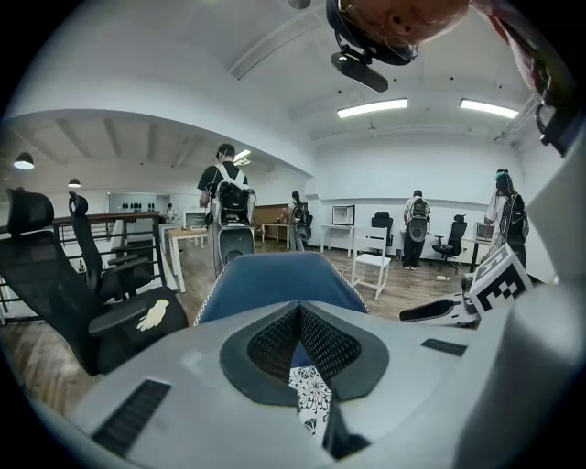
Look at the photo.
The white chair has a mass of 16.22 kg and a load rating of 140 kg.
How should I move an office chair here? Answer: Roll it slowly, watching for people
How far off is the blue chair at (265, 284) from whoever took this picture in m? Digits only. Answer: 0.31
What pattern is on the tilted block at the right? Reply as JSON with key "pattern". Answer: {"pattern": "black and white square marker"}
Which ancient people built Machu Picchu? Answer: The Incas
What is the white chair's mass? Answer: The white chair's mass is 16.22 kg.
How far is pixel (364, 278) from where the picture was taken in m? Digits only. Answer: 1.91
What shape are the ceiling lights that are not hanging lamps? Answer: They are long, narrow rectangles.
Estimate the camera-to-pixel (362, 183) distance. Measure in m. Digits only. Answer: 3.05
